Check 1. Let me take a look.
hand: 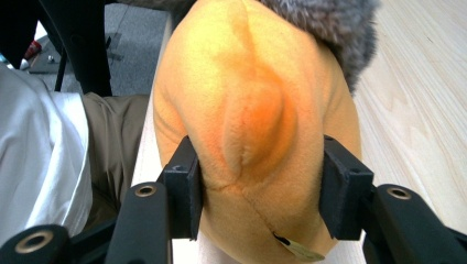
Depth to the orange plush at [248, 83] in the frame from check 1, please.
76 millimetres
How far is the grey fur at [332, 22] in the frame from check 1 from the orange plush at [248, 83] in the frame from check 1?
44 millimetres
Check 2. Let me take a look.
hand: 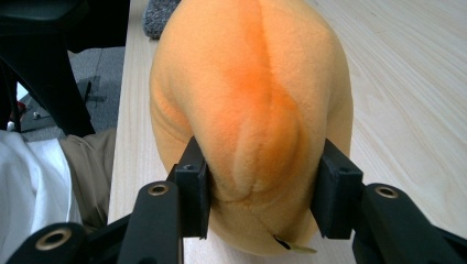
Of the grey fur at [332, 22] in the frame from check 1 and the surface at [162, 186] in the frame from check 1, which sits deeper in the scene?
The grey fur at [332, 22] in the frame from check 1
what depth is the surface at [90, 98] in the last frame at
1293 millimetres
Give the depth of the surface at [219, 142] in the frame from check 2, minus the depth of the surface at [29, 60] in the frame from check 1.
-1106 millimetres
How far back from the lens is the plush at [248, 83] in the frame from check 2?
70 millimetres
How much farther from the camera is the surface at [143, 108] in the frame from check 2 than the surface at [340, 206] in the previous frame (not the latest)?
180 millimetres
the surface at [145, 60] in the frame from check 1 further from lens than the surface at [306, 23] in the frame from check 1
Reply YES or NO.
YES
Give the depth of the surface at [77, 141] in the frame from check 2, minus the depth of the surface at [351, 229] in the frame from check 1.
264 millimetres
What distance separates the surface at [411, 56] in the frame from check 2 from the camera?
268 millimetres
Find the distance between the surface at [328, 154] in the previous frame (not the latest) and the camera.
81 millimetres
